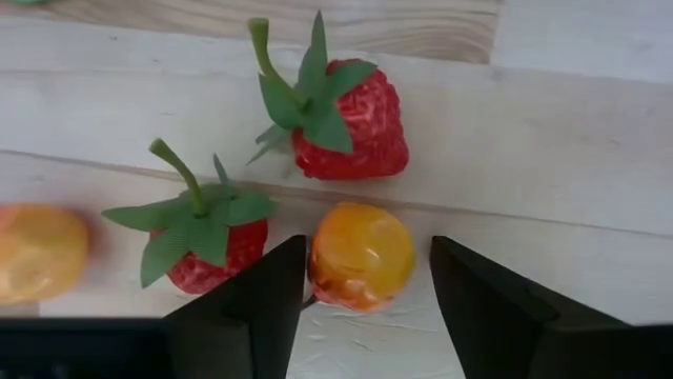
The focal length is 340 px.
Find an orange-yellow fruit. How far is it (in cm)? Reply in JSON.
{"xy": [43, 232], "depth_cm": 10.0}
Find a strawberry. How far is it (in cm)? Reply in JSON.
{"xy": [338, 111], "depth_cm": 7.6}
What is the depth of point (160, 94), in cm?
11.0
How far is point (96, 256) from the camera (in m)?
0.12
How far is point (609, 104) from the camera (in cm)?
9.9
